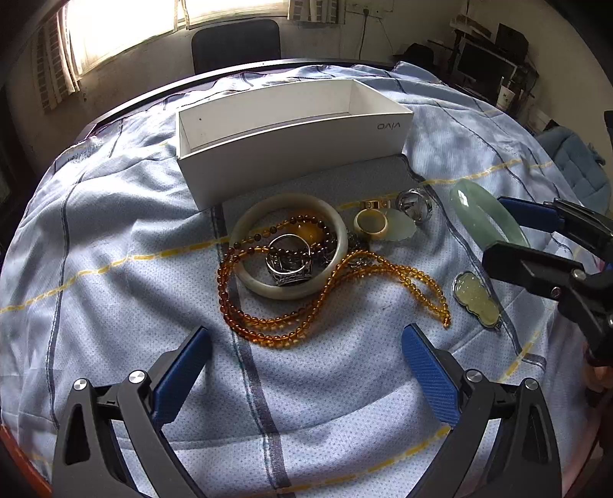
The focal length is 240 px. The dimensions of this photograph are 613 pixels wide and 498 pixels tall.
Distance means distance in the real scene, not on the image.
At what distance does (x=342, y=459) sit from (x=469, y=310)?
113mm

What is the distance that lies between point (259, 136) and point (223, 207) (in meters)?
0.052

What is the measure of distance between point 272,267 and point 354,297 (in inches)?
1.85

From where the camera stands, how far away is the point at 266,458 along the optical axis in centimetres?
7.5

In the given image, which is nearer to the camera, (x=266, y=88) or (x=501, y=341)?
(x=501, y=341)

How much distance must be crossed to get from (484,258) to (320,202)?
97mm

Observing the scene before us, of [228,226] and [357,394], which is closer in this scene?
[357,394]

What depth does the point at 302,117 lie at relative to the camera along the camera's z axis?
21.9cm

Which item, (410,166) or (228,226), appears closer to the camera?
(228,226)

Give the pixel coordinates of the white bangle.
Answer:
[289,245]

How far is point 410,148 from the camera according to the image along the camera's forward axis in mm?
202

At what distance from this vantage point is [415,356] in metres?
0.094

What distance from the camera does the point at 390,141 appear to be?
17.4cm

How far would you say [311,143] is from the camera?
0.146 meters

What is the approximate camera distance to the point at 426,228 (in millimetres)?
153

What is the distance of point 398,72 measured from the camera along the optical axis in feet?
1.395

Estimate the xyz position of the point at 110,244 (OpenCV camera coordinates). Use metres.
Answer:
(-0.152, -0.012, 0.135)

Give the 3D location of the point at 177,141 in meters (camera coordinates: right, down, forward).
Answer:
(-0.086, -0.080, 0.125)
